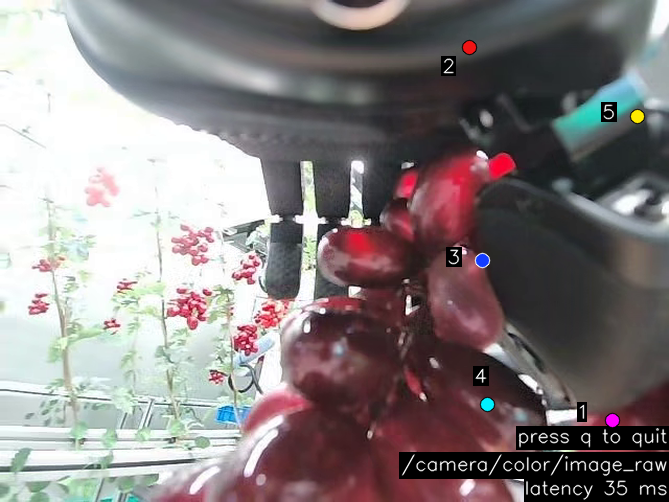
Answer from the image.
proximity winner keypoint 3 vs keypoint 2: keypoint 2
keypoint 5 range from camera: 5.5 cm
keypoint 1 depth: 6.9 cm
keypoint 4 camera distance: 7.0 cm
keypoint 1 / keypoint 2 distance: 8.1 cm
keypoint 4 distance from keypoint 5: 6.2 cm
